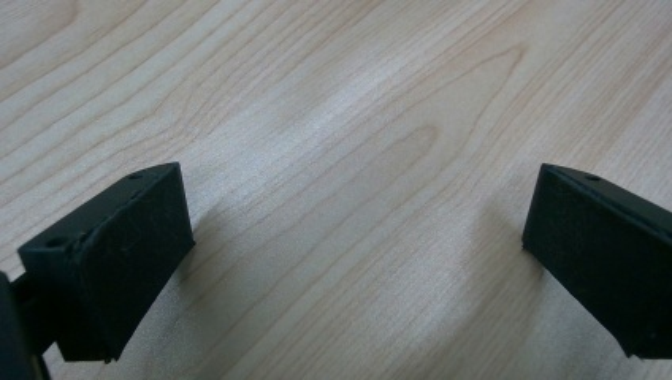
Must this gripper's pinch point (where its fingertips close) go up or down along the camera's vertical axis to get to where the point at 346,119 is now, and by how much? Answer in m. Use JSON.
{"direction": "up", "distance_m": 0.029}

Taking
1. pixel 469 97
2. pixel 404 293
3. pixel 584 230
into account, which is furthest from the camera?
pixel 469 97

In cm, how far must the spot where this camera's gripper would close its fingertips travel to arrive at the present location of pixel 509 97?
6.0

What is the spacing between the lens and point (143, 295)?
0.060 meters

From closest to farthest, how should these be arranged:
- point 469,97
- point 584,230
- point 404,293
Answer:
1. point 584,230
2. point 404,293
3. point 469,97

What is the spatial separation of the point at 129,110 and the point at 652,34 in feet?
0.605

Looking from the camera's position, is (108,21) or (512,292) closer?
(512,292)

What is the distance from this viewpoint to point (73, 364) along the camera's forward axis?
76 millimetres

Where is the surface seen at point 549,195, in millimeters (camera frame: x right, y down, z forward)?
(48, 1, 76)

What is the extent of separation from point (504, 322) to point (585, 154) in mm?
60

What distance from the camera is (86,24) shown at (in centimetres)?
12.0

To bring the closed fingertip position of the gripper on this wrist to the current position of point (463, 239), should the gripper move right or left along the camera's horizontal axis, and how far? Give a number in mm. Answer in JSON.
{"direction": "right", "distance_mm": 25}

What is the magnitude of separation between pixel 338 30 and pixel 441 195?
0.069m

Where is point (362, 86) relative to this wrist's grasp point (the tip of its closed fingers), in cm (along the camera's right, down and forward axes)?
(-0.2, -4.1, 0.1)

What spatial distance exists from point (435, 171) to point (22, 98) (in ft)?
0.432

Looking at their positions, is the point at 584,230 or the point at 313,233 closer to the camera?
the point at 584,230

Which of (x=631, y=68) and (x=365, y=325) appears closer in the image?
(x=365, y=325)

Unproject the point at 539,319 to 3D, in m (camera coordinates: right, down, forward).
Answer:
(0.053, 0.034, 0.088)

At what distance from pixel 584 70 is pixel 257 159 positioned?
11.5 cm

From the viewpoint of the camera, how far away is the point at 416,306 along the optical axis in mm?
88

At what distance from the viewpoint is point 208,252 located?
9.2 centimetres

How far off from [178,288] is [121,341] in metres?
0.035

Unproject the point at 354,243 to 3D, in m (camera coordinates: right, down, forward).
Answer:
(0.005, 0.015, 0.094)

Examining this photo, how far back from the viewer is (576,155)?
0.106 metres

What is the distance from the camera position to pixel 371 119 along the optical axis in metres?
0.109

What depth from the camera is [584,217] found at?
0.219ft

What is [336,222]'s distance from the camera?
3.78 inches
